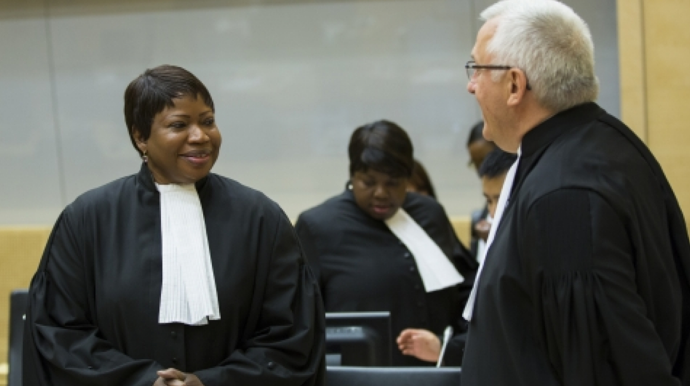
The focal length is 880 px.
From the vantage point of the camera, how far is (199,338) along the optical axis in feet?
7.87

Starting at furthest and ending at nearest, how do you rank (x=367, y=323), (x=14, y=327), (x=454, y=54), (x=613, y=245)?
(x=454, y=54) → (x=14, y=327) → (x=367, y=323) → (x=613, y=245)

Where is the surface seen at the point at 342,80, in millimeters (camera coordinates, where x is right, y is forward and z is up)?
(-18, 6914, 885)

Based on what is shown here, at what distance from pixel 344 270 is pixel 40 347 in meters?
1.48

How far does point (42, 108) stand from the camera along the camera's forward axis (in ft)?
23.8

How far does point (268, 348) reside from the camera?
238cm

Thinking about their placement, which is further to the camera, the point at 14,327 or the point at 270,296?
the point at 14,327

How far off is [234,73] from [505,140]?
517 cm

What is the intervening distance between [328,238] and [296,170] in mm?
3369

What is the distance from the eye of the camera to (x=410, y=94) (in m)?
6.79

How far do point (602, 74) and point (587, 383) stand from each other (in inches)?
196

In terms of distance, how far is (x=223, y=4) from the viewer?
6.95 m

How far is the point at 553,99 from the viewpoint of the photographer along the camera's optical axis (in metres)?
1.92

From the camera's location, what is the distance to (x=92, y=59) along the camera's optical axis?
7145 mm

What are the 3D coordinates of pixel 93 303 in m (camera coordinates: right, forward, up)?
(-0.69, 2.43, -0.31)

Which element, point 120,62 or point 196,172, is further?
point 120,62

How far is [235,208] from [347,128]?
14.6 feet

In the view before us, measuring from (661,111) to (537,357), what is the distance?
178 inches

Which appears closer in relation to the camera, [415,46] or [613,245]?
[613,245]

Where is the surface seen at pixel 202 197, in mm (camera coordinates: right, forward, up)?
(-413, 2559, -12)

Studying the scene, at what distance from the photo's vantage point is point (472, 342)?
202 cm

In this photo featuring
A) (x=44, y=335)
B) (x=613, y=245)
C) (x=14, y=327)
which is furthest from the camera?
(x=14, y=327)

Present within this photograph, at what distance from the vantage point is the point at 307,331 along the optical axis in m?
2.42
